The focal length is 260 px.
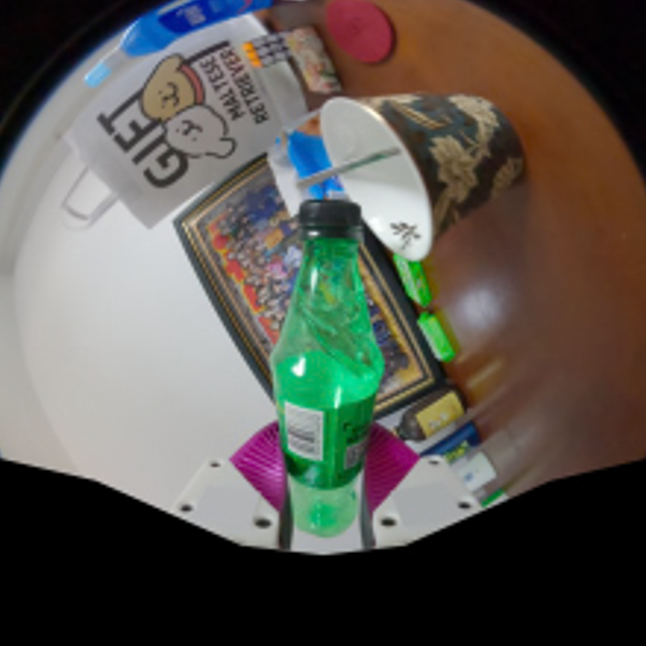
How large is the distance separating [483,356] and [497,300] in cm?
11.6

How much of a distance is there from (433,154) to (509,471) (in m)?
0.514

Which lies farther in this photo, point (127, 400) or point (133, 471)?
point (133, 471)

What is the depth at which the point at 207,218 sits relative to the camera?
1.626 ft

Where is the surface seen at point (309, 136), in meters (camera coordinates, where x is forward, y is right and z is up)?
(0.277, -0.018, 0.250)

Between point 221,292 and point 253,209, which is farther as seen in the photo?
point 221,292

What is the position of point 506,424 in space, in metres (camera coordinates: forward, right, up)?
(0.283, 0.271, -0.150)

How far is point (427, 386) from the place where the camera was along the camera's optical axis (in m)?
0.493

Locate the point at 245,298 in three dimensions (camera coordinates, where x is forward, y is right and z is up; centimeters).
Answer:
(52.7, -16.5, 5.3)

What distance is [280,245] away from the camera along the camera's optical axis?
0.483 m

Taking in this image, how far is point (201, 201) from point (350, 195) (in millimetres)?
464

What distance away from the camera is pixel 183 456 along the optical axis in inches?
24.74

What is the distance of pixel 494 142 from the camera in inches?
2.94

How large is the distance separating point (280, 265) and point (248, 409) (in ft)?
1.191

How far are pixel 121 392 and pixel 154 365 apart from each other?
205 millimetres

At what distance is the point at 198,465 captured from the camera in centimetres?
63.1

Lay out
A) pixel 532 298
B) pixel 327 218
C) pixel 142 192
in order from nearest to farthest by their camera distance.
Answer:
pixel 327 218 < pixel 532 298 < pixel 142 192

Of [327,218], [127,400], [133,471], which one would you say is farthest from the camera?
[133,471]

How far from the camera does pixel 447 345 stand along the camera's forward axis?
38.6 centimetres

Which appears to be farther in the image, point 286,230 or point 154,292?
point 154,292

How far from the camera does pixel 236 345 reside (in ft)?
1.690

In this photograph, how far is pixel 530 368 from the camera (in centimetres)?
18.7

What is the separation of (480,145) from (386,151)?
62 mm
